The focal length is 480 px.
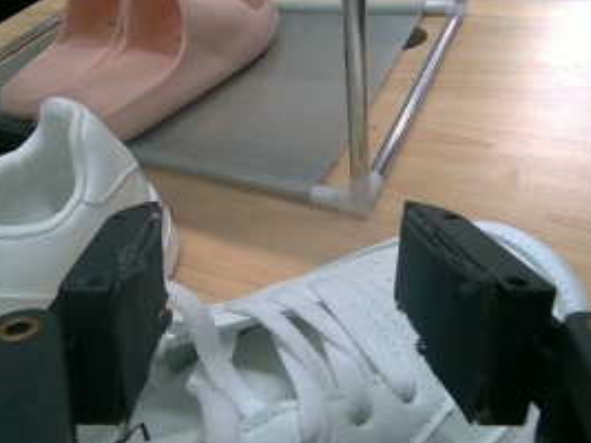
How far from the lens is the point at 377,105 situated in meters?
0.354

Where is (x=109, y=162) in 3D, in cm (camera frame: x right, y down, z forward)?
(-8.6, -2.7, 21.3)

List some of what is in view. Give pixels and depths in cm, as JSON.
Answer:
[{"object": "rack post", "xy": [357, 67], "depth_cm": 21.6}]

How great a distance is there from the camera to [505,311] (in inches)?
2.90

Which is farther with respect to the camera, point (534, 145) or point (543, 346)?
point (534, 145)

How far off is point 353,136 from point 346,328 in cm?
12.5

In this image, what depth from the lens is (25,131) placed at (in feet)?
0.972

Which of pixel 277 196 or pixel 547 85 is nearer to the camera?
pixel 277 196

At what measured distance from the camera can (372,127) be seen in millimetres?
335

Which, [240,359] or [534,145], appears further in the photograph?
[534,145]

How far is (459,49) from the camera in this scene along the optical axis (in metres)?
0.392

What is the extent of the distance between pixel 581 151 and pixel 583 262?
8.5 centimetres

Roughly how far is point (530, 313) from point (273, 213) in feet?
0.723

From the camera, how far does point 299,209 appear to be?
0.289m

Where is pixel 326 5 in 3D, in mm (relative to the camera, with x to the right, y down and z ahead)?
(29, -212, 472)

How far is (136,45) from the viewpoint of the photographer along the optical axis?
41.1cm

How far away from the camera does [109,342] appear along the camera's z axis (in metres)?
0.069

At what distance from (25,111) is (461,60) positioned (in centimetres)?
35.4
